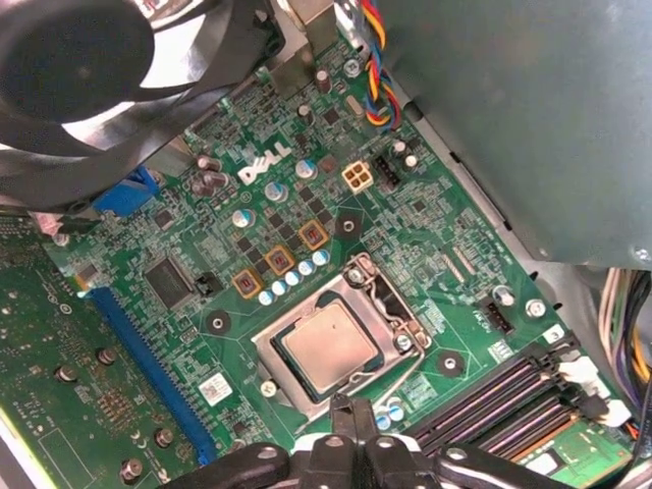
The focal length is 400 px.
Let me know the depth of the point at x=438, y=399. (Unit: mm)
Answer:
Estimated at 180 millimeters.
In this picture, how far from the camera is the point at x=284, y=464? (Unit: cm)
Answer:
I'd estimate 9.0 centimeters.
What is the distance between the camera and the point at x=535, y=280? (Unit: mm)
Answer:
It's about 184 millimeters away.
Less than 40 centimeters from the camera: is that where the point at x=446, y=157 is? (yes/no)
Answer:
yes
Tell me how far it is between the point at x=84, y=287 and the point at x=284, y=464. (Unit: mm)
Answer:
Best guess: 143 millimeters.
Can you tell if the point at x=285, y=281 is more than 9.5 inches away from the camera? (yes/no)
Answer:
no
